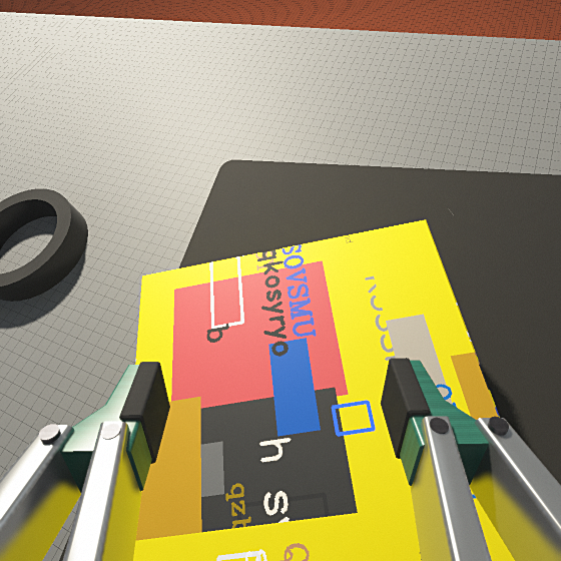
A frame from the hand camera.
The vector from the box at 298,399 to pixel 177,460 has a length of 58 mm.
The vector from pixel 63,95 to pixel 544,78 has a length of 501 mm.
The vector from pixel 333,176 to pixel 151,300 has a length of 187 mm.
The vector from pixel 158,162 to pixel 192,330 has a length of 237 mm.
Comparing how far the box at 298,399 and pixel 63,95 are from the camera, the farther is pixel 63,95.
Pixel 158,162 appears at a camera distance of 381 mm.
